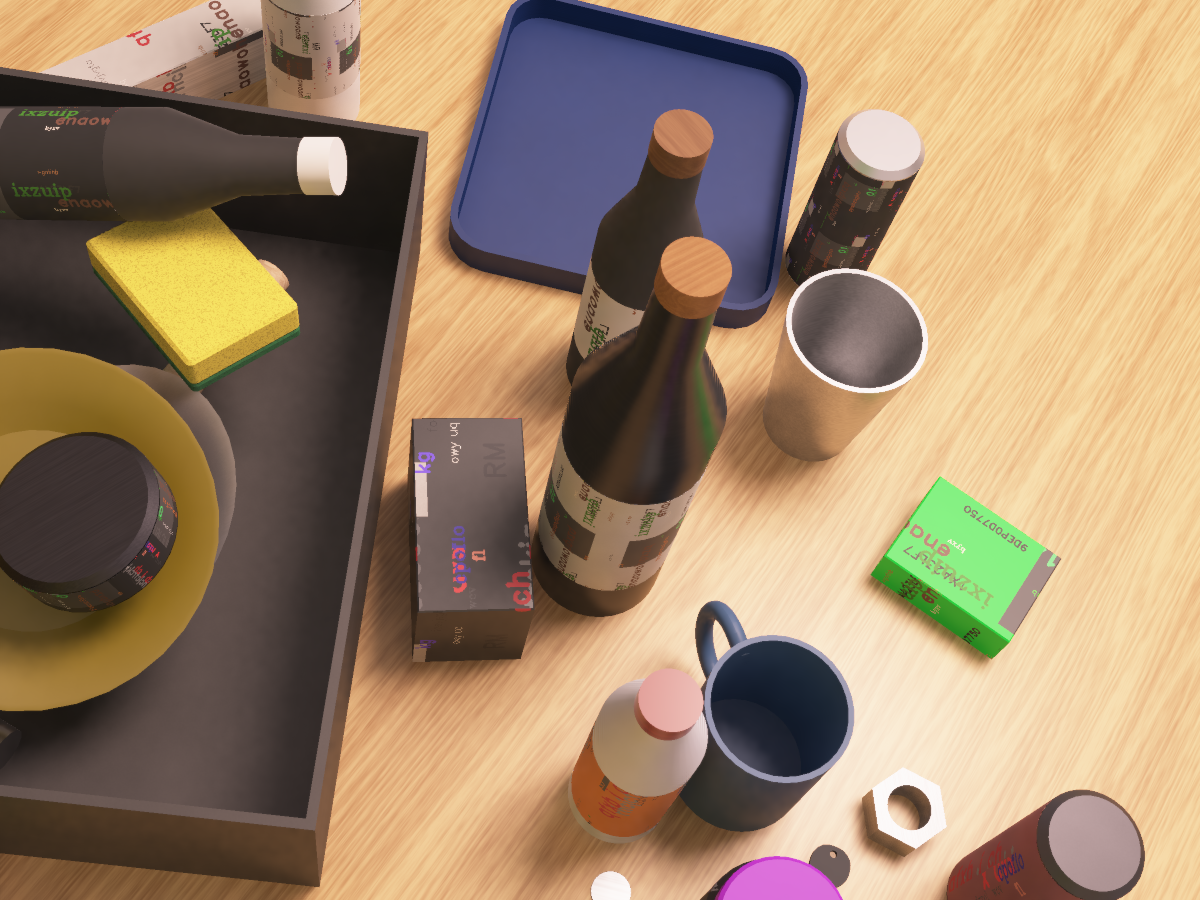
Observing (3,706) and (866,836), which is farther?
(866,836)

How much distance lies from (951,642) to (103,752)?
48.0cm

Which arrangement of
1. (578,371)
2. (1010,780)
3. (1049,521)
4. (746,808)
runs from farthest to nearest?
(1049,521), (1010,780), (746,808), (578,371)

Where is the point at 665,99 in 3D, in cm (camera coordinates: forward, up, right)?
(107.0, 24.2, 4.5)

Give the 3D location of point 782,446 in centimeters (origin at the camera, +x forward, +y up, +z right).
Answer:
(95.3, 0.2, 11.2)

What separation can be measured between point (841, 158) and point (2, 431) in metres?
0.488

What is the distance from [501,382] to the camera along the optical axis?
0.951m

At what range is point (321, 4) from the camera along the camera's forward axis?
0.909 m

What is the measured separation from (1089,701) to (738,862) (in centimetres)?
23.7

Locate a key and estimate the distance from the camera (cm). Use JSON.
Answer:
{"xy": [830, 864], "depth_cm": 83.9}

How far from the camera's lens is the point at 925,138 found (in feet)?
3.581

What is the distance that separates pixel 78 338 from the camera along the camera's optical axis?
921mm

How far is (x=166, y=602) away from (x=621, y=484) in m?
0.242

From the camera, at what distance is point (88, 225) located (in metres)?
0.958

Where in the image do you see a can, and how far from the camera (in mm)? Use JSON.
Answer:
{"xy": [85, 522], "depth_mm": 742}

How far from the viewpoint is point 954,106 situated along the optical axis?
1.109 meters

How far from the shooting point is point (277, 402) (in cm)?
92.0

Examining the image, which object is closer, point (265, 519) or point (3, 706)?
point (3, 706)

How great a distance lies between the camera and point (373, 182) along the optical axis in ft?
3.015
